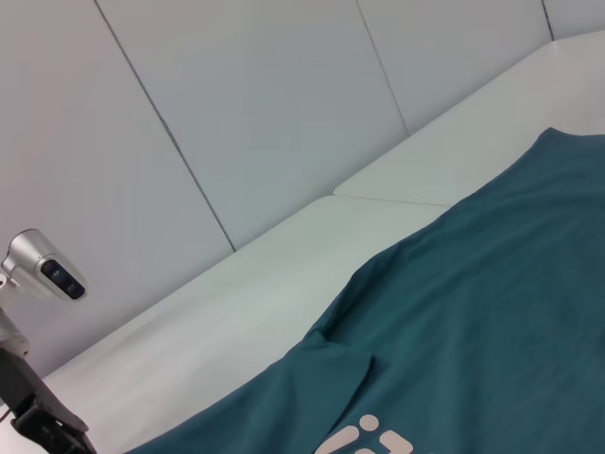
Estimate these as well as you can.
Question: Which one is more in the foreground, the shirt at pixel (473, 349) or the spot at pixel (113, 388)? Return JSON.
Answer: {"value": "shirt at pixel (473, 349)"}

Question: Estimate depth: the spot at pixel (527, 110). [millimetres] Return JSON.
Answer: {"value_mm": 870}

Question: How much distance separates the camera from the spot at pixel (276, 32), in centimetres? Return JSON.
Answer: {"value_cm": 90.1}

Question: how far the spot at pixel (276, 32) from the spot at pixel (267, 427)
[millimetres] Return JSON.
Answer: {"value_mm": 649}

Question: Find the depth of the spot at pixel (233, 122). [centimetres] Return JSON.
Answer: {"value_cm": 88.9}

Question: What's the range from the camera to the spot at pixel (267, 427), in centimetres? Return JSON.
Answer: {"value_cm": 44.3}

